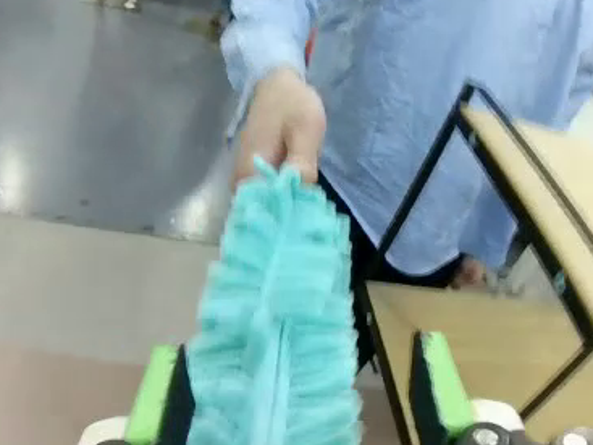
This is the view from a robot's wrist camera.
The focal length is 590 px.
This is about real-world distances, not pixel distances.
**How far is pixel <34, 109> away from pixel <86, 131>? Reply in plain English.**
Taking depth into account, pixel <34, 109> and pixel <86, 131> are 1 ft apart.

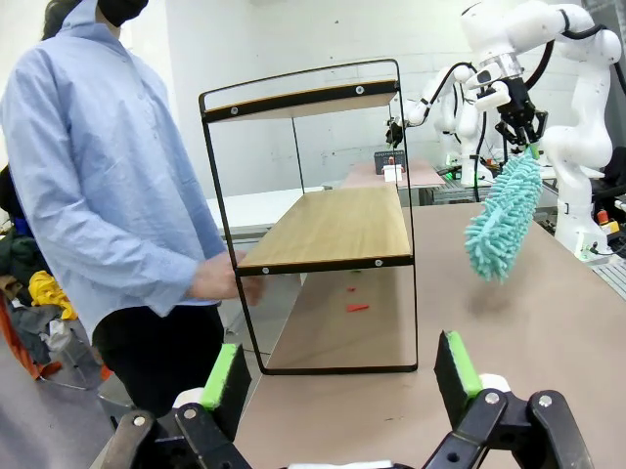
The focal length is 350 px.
**How far is pixel <282, 236> away from pixel <360, 168>? Reply in plain English.**
Taking depth into account, pixel <282, 236> and pixel <360, 168> are 7 ft apart.

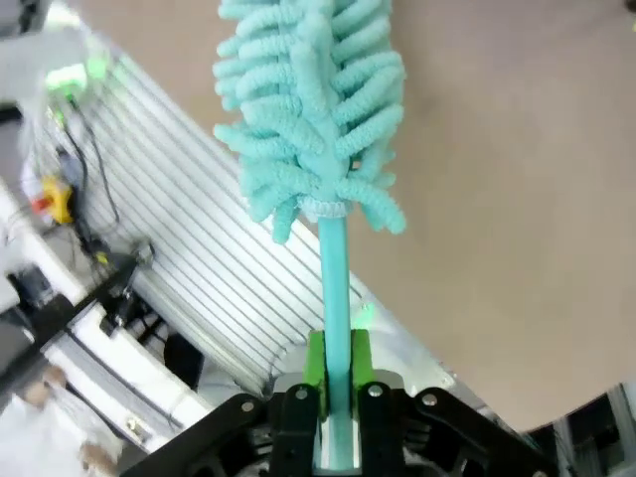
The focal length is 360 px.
**How far is the duster seen at <313, 109> away from pixel <87, 422>? Reply in plain English.**
Taking depth into account, the duster seen at <313, 109> and pixel <87, 422> are 5 ft apart.

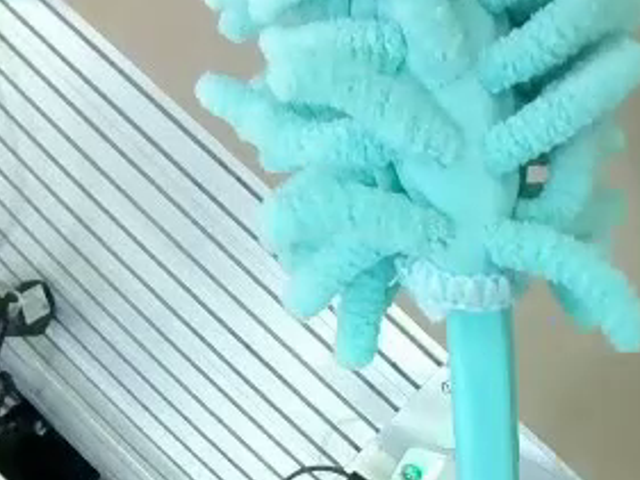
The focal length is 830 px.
**How far is pixel <110, 139> away from pixel <176, 19>? Reply in plain English.**
Taking depth into account, pixel <110, 139> and pixel <176, 19> are 1 ft apart.

